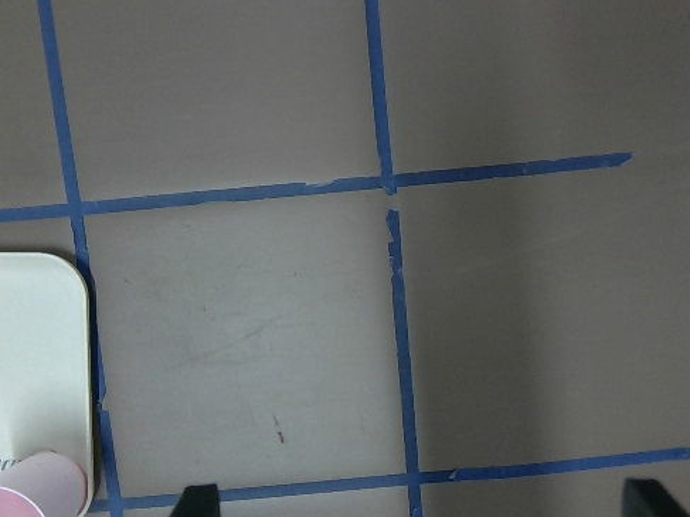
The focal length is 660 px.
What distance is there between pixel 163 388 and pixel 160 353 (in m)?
0.029

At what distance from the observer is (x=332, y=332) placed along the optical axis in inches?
20.32

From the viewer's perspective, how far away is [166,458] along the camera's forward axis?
0.532 meters

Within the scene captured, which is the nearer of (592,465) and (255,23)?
(255,23)

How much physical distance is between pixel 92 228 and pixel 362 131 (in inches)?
8.63

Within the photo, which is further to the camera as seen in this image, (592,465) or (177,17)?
(592,465)

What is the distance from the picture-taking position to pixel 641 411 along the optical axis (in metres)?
0.518

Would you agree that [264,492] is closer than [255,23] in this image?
No

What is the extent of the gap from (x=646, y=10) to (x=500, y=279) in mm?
227

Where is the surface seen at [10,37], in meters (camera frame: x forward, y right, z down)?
(0.494, -0.247, -0.164)

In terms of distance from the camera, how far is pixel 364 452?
1.731 feet

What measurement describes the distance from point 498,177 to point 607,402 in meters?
0.201

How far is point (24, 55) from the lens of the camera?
0.496 m

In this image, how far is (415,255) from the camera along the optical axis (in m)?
0.507

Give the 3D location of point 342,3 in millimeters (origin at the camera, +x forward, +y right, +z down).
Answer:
(485, -2, -188)

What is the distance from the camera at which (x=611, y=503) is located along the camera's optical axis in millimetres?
528

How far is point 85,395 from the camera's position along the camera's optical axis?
1.715 feet

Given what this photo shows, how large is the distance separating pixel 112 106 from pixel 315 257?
0.189 metres

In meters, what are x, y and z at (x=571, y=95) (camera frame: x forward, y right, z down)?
(0.489, 0.170, -0.123)

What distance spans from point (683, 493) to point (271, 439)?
338 mm

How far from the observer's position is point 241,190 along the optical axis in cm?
50.4
